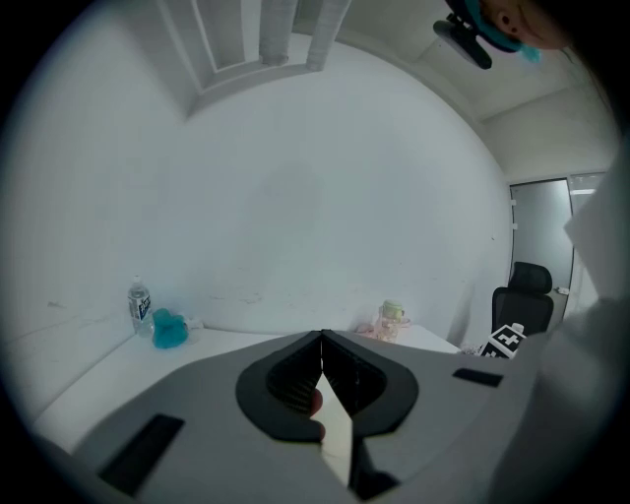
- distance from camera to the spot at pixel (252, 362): 6.1 centimeters
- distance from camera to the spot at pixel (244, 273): 47.6 centimeters
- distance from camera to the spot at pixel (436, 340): 50.0 centimeters
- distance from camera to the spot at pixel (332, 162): 51.3 centimeters
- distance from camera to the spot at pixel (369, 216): 56.2 centimeters
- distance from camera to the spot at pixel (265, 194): 47.1 centimeters
